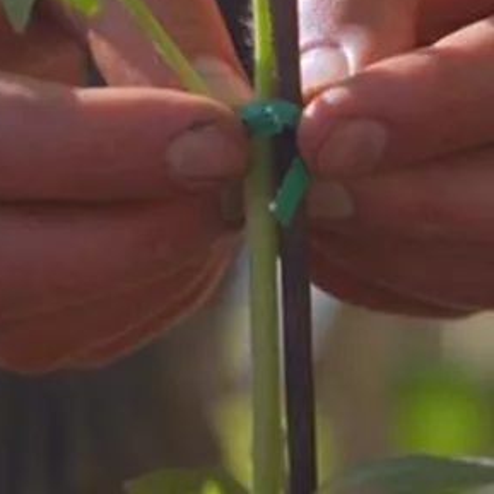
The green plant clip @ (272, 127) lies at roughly 567mm from the camera.
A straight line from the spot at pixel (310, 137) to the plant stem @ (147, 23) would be 35mm long.
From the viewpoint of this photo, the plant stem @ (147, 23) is 555mm away.
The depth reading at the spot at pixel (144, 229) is 610mm.
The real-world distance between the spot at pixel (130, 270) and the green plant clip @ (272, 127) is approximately 63mm.
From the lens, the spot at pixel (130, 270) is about 617mm away.
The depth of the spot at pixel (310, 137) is 563mm.
